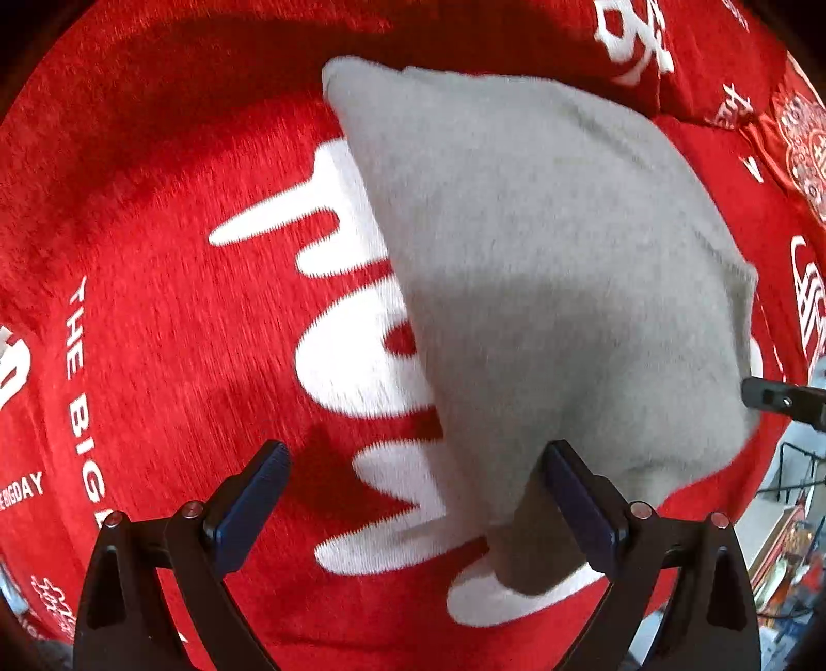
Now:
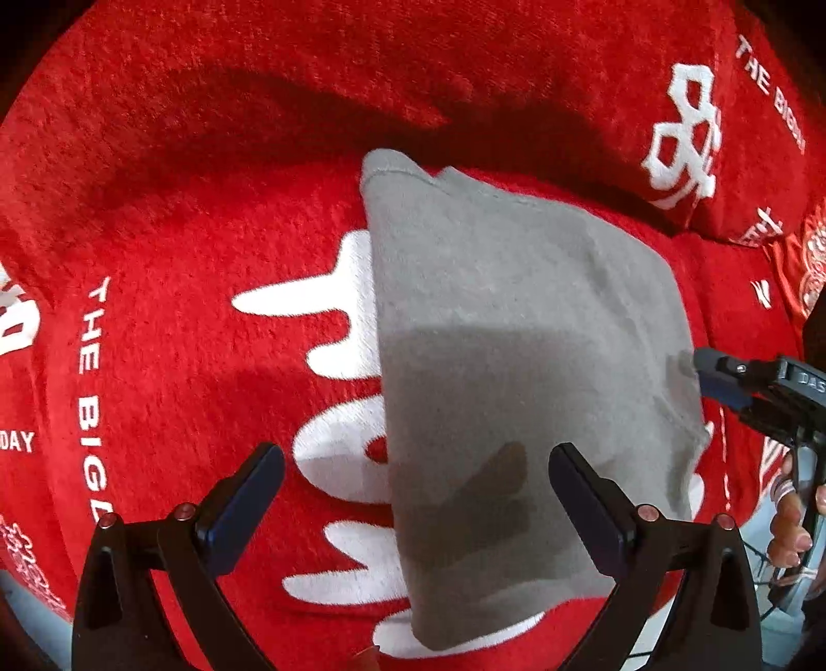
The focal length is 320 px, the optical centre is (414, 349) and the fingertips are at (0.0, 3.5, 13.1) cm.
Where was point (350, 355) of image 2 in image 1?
[344, 247]
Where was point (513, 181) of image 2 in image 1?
[475, 68]
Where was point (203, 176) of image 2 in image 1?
[165, 139]
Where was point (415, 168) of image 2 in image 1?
[375, 69]
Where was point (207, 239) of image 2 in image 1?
[177, 198]
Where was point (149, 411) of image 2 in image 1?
[136, 385]
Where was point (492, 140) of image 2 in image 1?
[444, 35]
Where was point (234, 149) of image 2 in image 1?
[192, 101]
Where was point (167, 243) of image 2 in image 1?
[137, 220]
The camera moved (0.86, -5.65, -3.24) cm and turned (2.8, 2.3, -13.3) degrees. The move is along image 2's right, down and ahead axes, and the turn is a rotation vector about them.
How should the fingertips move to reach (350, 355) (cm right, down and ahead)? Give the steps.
Same point in image 1: (344, 247)
Lens distortion: small
Without the rotation = (344, 247) rotated by (-2.8, -2.3, 13.3) degrees = (355, 248)
Parallax in y = 248 - 355 = -107 px
Pixels from centre = 248 - 349 = -101 px
Depth = (focal length · move down - pixels from centre · move ahead) / parallax = (320 · (-5.65) - (-101) · (-3.24)) / (-107) = (-1808 - 327.24) / (-107) = -2135.24 / (-107) = 20.0 cm
Right of the camera = (x - centre x) · depth / focal length = (350 - 414) · 20.0 / 320 = -4.0 cm
Down from the camera = (y - centre y) · depth / focal length = (355 - 349) · 20.0 / 320 = 0.4 cm
From the fingertips = (right, down, depth) - fingertips = (-4.0, 0.4, 20.0) - (0.0, 3.5, 13.1) = (-4.0, -3.1, 6.9) cm
Between the fingers? no
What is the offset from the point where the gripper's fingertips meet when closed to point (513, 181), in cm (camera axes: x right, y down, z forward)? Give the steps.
Same point in image 1: (475, 68)
Lens distortion: too large to triangulate
Estimated depth ≈ 23.6 cm
Right of the camera ≈ 8.5 cm
Down from the camera ≈ -14.4 cm
From the fingertips = (right, down, depth) - fingertips = (8.5, -14.4, 23.6) - (0.0, 3.5, 13.1) = (8.5, -17.9, 10.5) cm
Between the fingers? no
